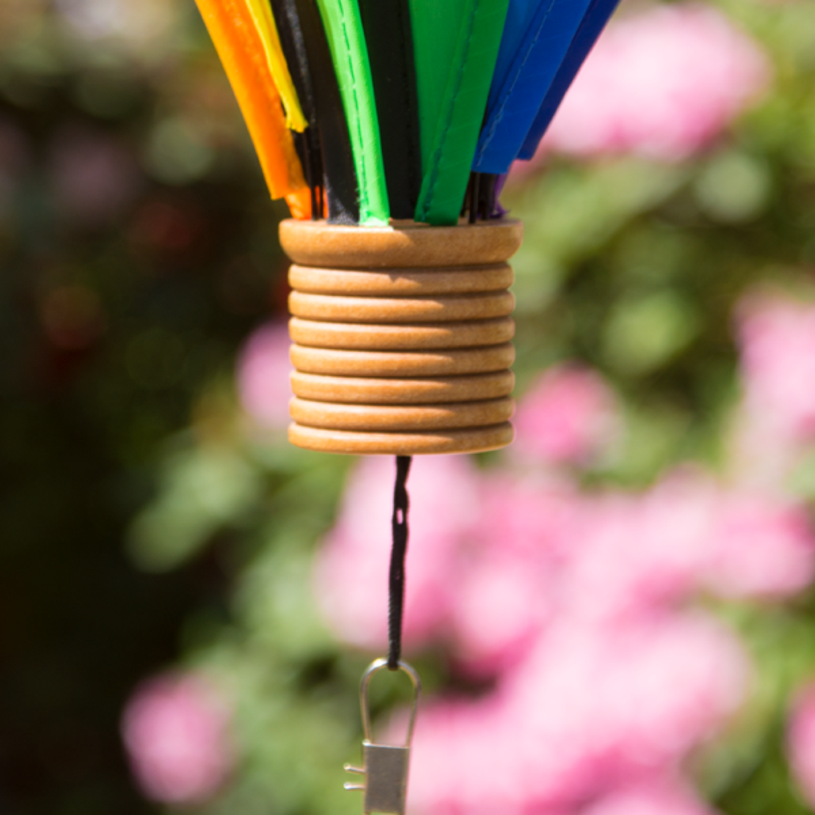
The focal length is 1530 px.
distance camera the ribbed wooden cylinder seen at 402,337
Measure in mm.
288
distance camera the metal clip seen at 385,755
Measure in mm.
295
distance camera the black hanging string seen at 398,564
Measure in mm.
289
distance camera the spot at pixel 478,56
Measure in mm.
274
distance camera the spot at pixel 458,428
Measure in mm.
293
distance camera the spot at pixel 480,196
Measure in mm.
304
